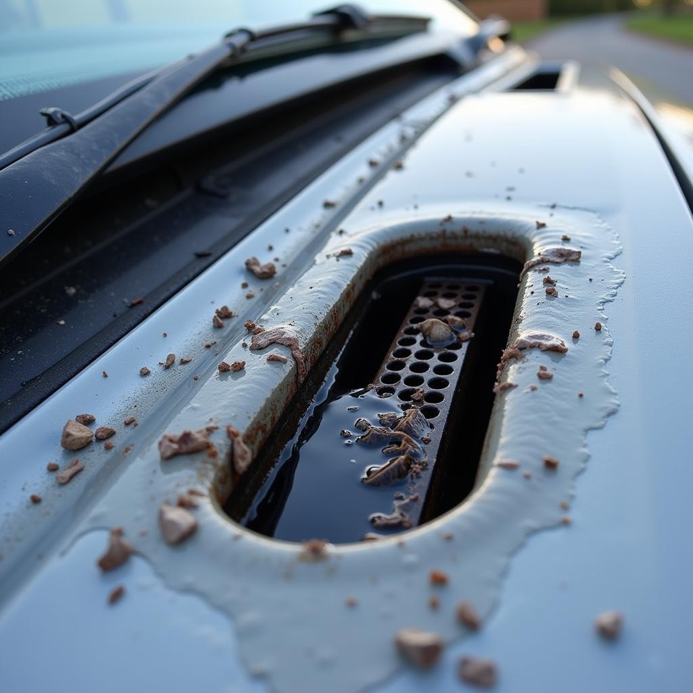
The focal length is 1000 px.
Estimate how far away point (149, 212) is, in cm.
39.3
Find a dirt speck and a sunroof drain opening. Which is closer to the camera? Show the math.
Dirt speck: at (419, 646), depth ≈ 20.9 cm
Sunroof drain opening: at (388, 407), depth ≈ 29.6 cm
Compare the depths: 20.9 < 29.6
Closer: dirt speck
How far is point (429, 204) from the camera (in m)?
0.370
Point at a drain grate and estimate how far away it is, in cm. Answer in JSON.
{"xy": [421, 392], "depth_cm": 30.0}
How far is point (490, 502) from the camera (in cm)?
23.6
